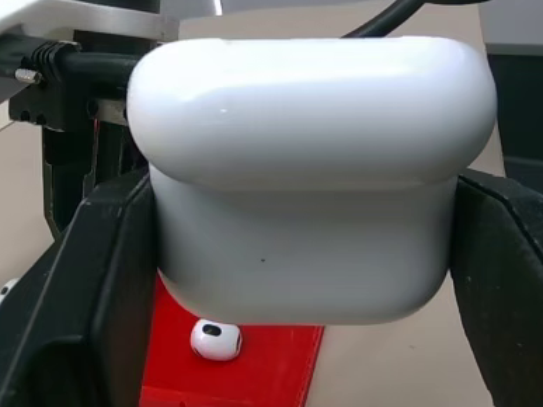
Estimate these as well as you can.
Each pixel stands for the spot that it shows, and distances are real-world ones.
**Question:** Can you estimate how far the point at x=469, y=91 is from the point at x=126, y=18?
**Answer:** 164 millimeters

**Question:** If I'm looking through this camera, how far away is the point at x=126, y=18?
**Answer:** 201 millimeters

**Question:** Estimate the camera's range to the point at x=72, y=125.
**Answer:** 159 millimeters

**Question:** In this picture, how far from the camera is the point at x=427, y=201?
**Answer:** 84 millimeters

